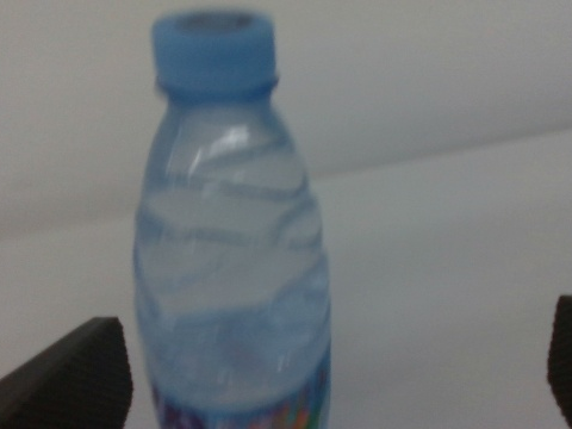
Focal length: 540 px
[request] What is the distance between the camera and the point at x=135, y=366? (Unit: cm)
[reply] 26.7
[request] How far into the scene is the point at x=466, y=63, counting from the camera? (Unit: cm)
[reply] 48.0
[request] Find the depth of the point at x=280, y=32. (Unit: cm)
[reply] 41.6
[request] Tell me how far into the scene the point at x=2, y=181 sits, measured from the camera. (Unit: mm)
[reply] 398
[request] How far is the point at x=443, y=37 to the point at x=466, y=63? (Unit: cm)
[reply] 3.7
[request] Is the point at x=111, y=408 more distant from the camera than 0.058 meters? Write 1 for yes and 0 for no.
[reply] 1
